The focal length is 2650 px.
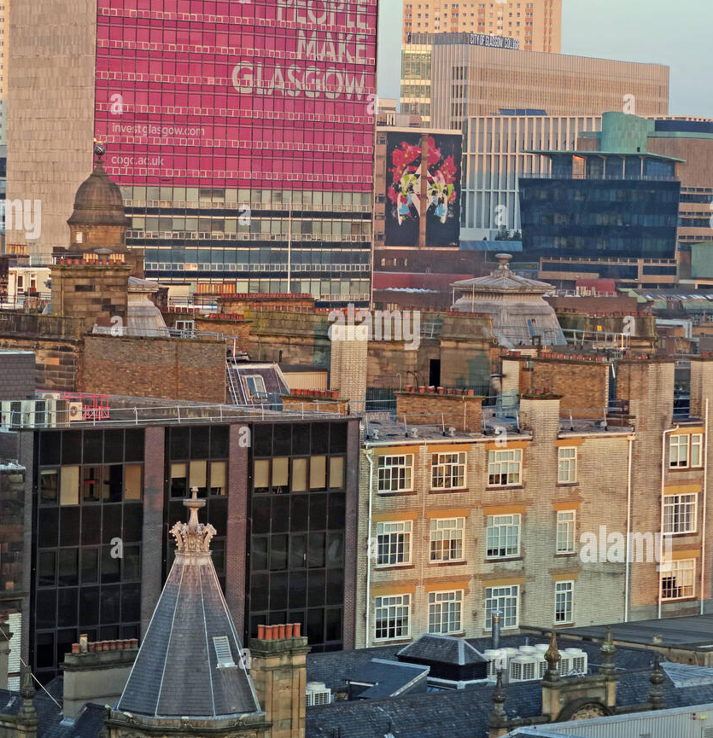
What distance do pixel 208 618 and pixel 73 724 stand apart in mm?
8068

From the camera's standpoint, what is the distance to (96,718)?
76.7 meters

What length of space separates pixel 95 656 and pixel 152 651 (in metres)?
7.30

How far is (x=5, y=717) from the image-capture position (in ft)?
252

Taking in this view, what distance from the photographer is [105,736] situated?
238 ft

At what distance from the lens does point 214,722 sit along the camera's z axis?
71.3 m

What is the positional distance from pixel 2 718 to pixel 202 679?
8.56 m

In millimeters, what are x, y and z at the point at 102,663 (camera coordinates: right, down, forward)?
(-7549, 8769, 78873)

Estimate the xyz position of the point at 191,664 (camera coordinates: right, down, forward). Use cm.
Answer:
(-444, 796, 7141)

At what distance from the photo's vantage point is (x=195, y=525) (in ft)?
231

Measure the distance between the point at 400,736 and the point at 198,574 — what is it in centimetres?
1084

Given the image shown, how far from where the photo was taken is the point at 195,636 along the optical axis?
71.6 m

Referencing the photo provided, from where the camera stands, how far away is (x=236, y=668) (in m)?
71.9

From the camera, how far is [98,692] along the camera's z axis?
78.6 meters

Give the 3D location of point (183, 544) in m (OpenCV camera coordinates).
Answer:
(-4.65, 4.72, 71.10)

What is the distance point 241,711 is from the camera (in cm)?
7203
